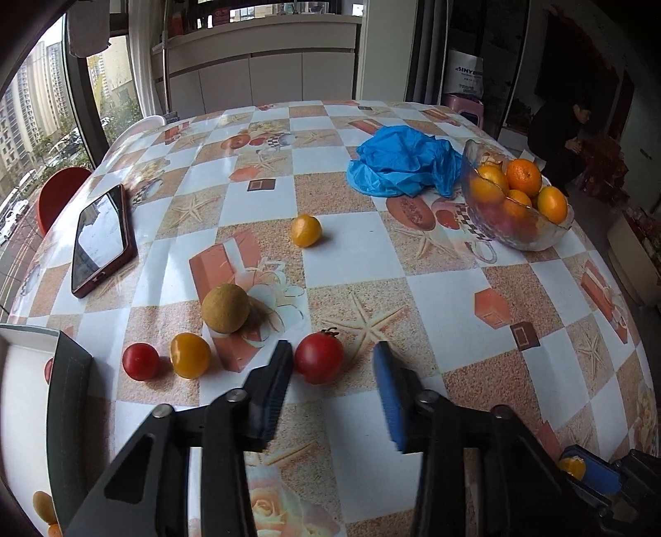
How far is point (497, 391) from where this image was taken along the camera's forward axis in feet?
0.37

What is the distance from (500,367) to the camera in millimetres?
121

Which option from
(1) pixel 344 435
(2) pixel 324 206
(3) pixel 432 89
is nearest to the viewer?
(1) pixel 344 435

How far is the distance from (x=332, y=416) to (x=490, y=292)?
13.1 cm

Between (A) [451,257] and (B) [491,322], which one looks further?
(A) [451,257]

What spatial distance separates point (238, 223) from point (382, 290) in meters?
0.12

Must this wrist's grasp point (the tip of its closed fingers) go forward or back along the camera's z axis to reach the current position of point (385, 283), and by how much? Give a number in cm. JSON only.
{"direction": "forward", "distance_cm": 2.4}

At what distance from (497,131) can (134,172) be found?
2414 millimetres

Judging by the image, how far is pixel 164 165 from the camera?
0.26 meters

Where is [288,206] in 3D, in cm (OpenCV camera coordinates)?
(-3.6, -6.1, 19.5)

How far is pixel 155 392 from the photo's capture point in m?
0.11

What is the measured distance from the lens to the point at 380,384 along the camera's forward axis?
0.10 m

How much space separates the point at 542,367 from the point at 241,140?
1.289 ft

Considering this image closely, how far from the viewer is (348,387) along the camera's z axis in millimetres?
117

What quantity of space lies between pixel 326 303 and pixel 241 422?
8.7cm

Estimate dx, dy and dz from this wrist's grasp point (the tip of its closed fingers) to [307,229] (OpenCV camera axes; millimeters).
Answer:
(-16, -68, 29)

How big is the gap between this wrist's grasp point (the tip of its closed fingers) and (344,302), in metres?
0.03

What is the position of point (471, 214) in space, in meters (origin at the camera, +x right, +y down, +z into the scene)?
(0.129, -0.063, 0.206)

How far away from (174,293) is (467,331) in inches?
7.31

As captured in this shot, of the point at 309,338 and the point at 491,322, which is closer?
the point at 309,338

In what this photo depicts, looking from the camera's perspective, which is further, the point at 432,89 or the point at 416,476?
the point at 432,89

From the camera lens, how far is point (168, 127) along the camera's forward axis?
355mm

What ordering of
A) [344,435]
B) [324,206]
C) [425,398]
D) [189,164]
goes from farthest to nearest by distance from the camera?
[189,164], [324,206], [344,435], [425,398]

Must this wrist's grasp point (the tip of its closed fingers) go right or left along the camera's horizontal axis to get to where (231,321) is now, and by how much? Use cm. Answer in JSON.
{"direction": "left", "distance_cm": 5.1}

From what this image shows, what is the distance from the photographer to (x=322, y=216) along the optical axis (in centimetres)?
19.0

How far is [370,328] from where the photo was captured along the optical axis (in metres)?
0.14

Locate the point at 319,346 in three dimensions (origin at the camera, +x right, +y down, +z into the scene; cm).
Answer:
(-0.6, 2.8, 10.9)
